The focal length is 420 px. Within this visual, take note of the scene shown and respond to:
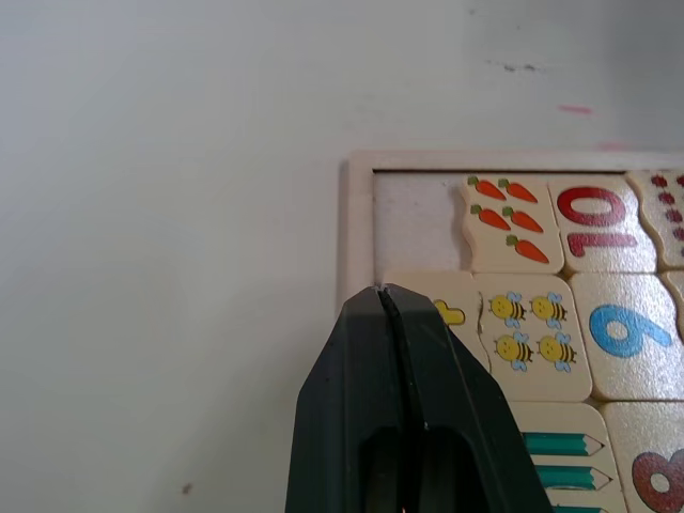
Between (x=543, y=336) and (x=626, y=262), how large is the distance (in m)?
0.037

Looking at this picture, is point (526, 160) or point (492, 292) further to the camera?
point (526, 160)

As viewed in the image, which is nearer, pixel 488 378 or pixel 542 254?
pixel 488 378

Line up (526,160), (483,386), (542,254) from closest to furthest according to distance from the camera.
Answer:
(483,386) → (542,254) → (526,160)

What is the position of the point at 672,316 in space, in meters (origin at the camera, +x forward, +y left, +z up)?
(0.116, -0.092, -0.017)

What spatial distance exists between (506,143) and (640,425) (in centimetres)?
9.7

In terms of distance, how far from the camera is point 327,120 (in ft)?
0.516

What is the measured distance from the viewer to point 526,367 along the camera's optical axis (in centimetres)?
11.1

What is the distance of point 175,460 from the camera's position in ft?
0.342

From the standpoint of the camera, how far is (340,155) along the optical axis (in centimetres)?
14.9

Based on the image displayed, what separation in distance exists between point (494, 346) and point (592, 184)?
0.070 meters

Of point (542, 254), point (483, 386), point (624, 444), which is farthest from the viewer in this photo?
point (542, 254)

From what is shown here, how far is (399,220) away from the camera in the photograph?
136 millimetres

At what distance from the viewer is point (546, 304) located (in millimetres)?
119

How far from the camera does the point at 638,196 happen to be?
5.39 inches

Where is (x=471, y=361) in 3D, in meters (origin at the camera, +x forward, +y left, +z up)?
(0.073, -0.023, -0.019)

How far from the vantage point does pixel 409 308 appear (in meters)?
0.085

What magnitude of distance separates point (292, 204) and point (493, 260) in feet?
0.217

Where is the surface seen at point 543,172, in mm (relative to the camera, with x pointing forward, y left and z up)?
(145, -70, 29)

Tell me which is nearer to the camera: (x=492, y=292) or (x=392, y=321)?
(x=392, y=321)

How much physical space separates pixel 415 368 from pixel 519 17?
0.601 ft

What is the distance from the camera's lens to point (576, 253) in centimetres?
12.6

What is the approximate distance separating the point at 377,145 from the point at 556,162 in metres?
0.063
